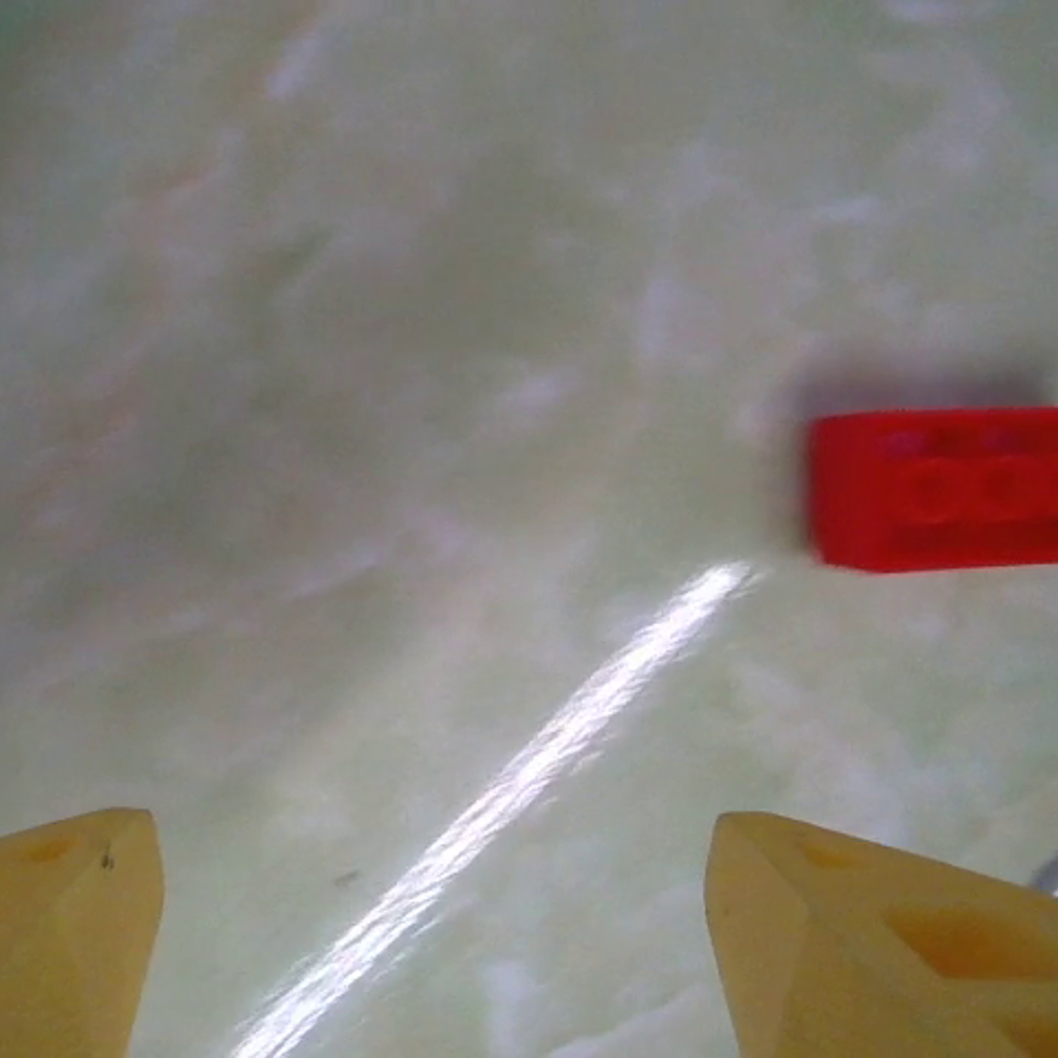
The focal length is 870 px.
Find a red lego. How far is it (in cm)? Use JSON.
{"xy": [968, 486], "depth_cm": 17.3}
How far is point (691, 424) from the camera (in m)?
0.185
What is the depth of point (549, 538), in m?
0.183
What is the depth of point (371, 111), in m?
0.173
